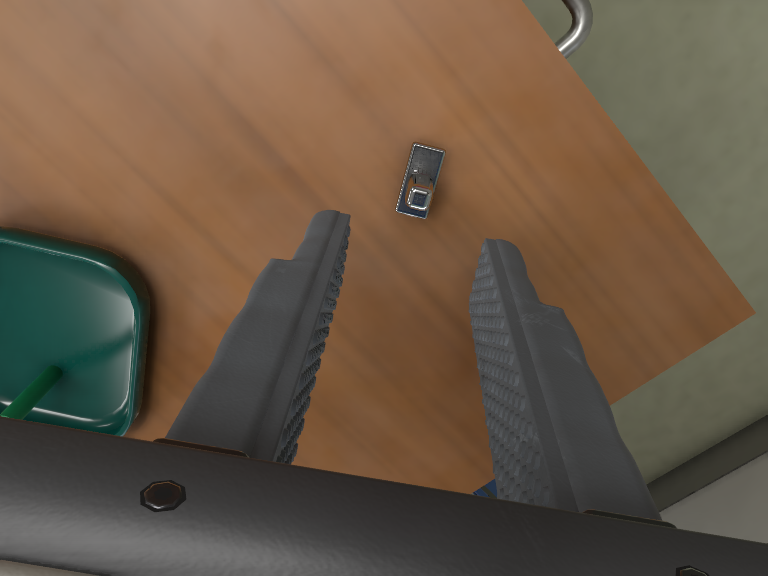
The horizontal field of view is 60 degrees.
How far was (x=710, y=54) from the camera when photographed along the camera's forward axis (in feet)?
3.07

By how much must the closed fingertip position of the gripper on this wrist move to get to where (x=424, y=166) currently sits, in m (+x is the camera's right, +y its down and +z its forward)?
(0.008, -0.040, 0.055)

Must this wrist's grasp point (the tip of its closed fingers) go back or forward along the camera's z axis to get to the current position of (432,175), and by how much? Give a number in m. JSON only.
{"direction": "forward", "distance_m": 0.056}

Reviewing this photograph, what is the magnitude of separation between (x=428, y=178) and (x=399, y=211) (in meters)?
0.02

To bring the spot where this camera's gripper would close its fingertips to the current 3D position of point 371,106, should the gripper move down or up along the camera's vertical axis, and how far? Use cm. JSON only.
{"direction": "up", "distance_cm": 6.2}

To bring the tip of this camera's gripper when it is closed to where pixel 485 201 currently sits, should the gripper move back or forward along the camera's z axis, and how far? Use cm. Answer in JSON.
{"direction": "forward", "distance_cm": 6.2}

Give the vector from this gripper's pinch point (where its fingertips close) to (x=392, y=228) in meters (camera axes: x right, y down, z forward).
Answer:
(-0.005, -0.016, 0.069)

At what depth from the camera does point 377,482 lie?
7.8 cm

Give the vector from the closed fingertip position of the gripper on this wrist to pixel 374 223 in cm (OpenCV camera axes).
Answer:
(-1.3, -1.8, 6.9)

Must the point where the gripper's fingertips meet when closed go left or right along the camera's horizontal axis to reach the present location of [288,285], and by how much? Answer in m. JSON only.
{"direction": "left", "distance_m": 0.030}

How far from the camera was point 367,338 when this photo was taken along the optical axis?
0.981ft

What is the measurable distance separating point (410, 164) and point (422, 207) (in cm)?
2.4

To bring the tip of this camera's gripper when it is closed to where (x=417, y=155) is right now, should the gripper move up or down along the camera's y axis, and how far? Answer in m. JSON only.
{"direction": "up", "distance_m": 0.044}

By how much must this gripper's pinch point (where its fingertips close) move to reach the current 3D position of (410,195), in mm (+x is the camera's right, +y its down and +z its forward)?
(1, -26, 39)

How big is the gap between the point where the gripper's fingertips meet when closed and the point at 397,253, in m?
0.07

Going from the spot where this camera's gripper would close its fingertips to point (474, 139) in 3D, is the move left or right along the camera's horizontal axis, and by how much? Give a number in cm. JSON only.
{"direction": "right", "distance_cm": 2.7}

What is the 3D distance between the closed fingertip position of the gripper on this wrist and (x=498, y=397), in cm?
7.2

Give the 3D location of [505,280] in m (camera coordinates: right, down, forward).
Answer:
(0.032, -0.002, 0.173)

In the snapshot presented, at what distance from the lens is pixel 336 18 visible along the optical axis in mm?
245

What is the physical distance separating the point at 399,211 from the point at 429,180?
2.1 centimetres
